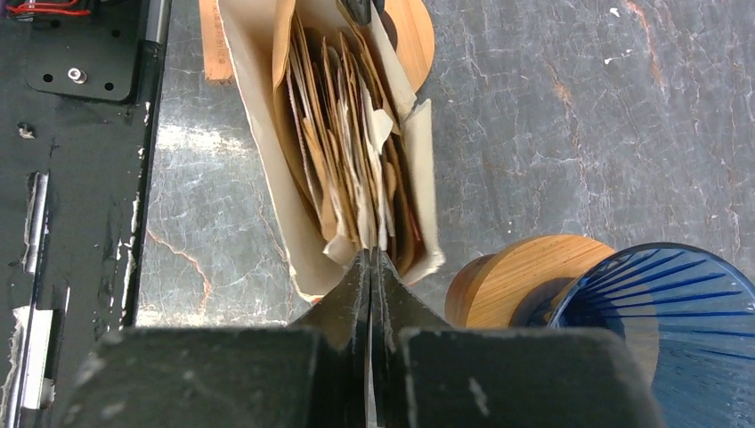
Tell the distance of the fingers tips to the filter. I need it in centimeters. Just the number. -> 11.8
